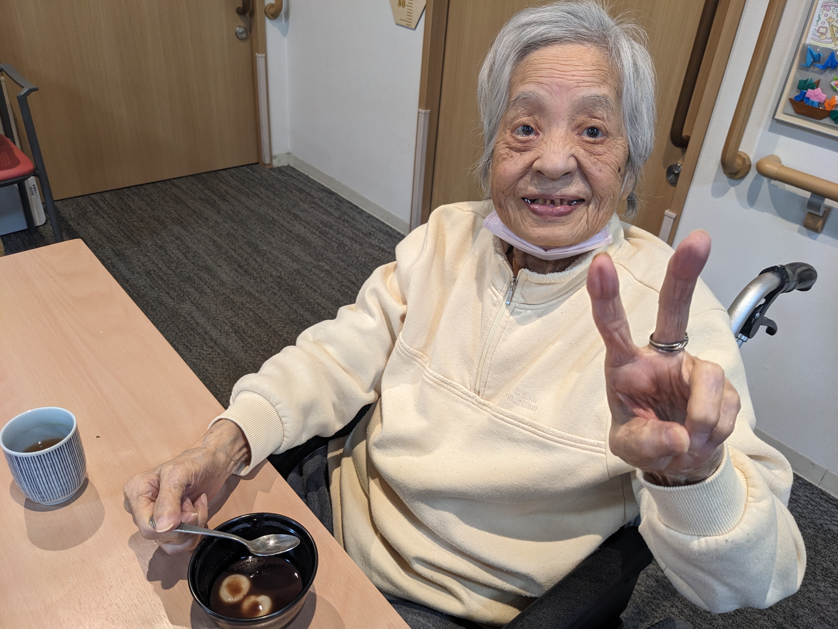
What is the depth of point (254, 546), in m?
0.588
